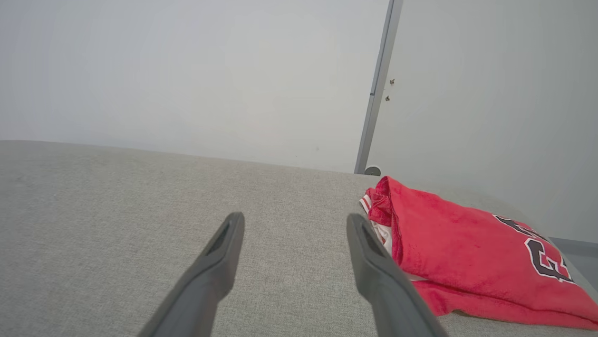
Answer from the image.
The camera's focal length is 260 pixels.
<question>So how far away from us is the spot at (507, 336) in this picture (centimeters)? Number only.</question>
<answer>21.5</answer>
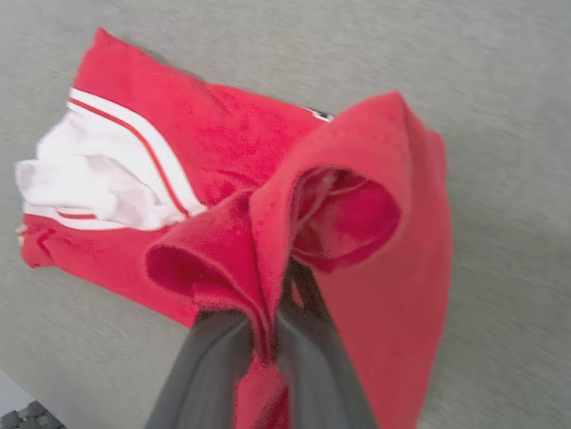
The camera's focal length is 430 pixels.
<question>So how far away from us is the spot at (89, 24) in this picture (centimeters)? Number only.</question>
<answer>35.2</answer>
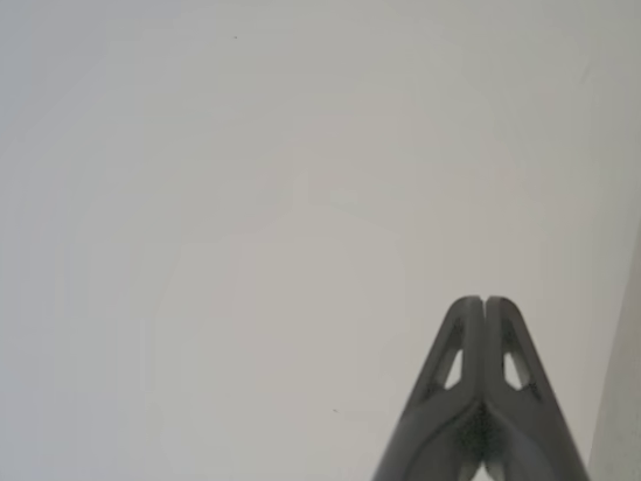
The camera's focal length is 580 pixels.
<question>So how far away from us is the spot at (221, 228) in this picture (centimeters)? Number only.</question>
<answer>65.0</answer>
